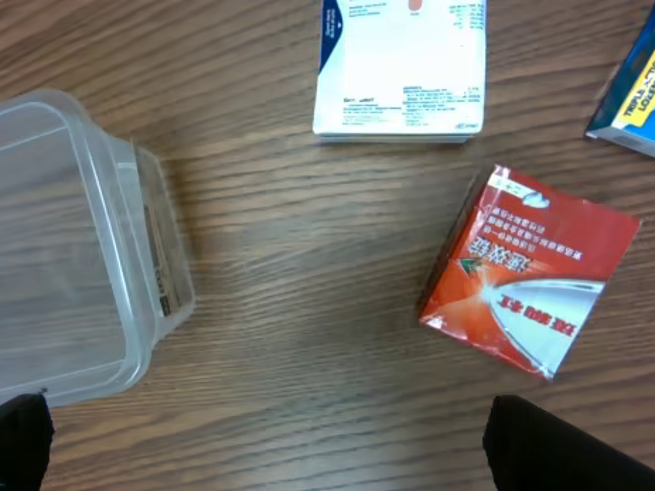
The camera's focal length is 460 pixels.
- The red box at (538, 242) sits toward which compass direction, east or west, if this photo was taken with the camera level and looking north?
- East.
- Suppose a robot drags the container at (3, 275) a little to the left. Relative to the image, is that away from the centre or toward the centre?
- Away from the centre.
